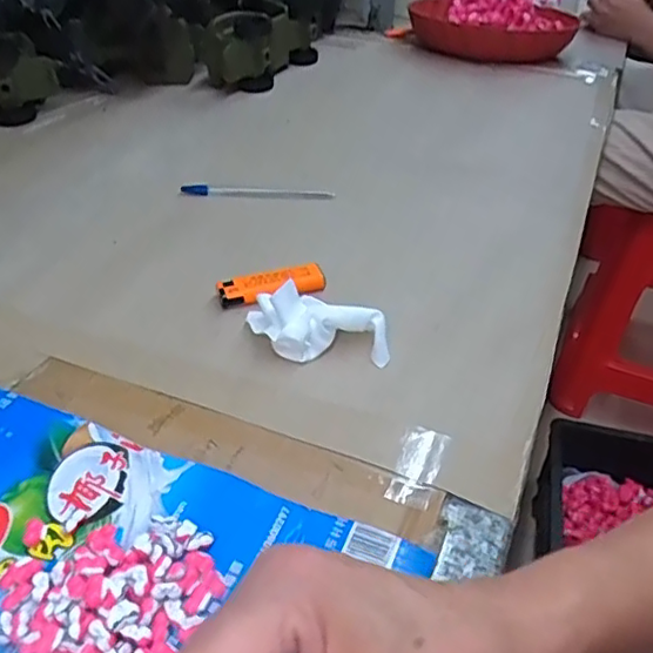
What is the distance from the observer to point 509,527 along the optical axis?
1.181 feet

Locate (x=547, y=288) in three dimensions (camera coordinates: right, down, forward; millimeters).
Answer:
(176, -30, 528)

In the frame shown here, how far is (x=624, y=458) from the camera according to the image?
1127mm

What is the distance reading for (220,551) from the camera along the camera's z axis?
13.13 inches

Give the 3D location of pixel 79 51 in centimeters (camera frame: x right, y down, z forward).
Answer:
(-27.9, -31.1, 75.2)

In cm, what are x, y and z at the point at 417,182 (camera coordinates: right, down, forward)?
(8.5, -13.4, 61.9)

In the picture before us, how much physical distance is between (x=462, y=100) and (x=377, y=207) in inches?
7.79

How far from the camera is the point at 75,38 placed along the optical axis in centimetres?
74.5

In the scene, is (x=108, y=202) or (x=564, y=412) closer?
(x=108, y=202)

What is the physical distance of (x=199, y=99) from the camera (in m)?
0.776

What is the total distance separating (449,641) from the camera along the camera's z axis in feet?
0.626

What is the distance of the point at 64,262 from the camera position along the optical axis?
527 mm

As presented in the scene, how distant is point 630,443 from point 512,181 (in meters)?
0.672

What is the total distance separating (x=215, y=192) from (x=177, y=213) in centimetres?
4.3

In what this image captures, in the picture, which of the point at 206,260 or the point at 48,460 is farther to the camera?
the point at 206,260

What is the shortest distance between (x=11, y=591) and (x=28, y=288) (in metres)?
0.249

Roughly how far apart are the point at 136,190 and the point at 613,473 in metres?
0.938

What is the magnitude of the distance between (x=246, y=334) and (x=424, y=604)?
283mm

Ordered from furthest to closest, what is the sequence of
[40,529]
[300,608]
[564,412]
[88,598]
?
[564,412], [40,529], [88,598], [300,608]

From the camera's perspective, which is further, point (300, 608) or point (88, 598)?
point (88, 598)

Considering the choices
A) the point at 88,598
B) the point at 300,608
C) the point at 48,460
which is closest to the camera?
the point at 300,608

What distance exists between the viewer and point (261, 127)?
0.721m

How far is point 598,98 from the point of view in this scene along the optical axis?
80.9 cm
